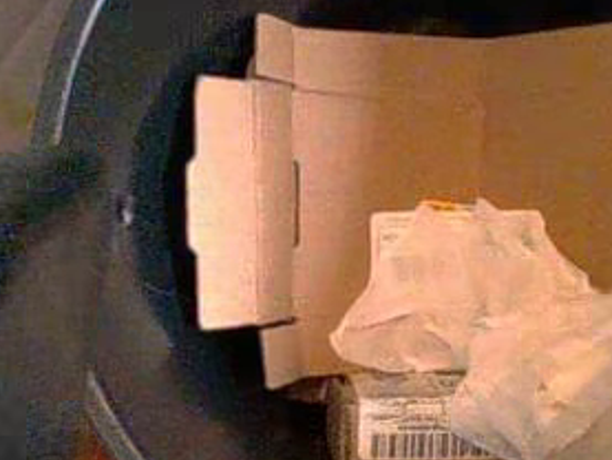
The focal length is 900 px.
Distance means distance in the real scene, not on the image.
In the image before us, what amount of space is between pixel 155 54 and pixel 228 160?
0.047m

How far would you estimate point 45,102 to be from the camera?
25.6 cm

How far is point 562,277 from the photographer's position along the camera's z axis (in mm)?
309

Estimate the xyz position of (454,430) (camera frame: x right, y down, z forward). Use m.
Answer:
(0.051, 0.069, 0.302)

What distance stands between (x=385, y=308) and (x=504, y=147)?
3.01 inches

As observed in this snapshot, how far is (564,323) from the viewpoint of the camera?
0.300 meters

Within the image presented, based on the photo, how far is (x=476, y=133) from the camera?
1.119 feet

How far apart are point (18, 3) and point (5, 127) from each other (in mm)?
120

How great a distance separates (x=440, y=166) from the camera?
0.338 m

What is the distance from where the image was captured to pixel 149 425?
10.32 inches

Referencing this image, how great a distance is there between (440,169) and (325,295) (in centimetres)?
6.5

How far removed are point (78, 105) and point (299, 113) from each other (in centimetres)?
9.5

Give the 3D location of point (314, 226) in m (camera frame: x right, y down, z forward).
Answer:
(0.004, -0.001, 0.333)

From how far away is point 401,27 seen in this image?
0.351 meters

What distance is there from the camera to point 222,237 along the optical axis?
320mm

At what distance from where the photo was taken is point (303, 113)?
333 mm

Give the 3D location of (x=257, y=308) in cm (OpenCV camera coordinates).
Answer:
(-1.7, 2.9, 32.5)

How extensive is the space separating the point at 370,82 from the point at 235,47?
5.2 cm
